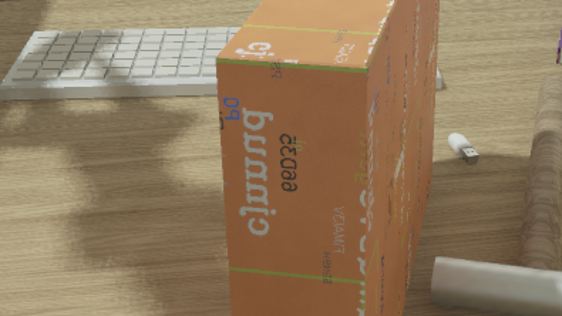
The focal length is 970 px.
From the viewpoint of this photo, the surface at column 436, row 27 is 58.7 cm away.
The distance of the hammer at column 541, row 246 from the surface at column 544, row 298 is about 4.1 cm.
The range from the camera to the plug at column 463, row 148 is 68.1 cm.
